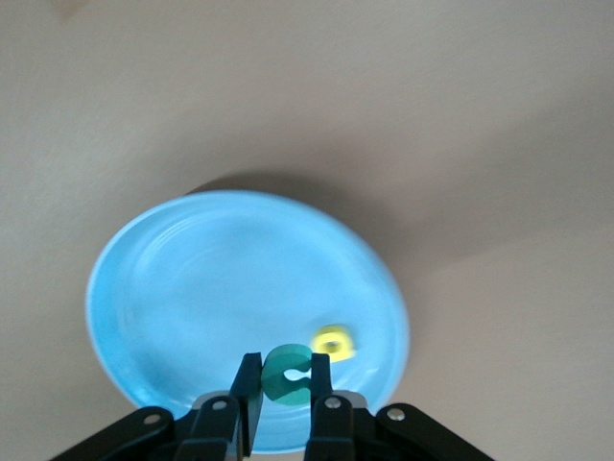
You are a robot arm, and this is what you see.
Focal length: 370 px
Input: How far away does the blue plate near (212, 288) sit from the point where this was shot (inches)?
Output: It's 9.4 inches away.
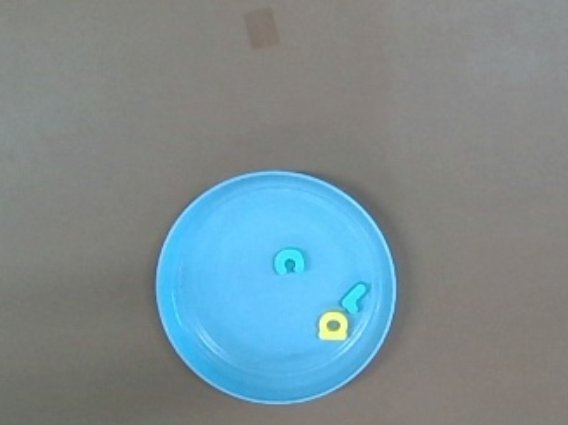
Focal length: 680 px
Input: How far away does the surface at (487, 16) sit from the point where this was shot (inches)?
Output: It's 21.2 inches away.
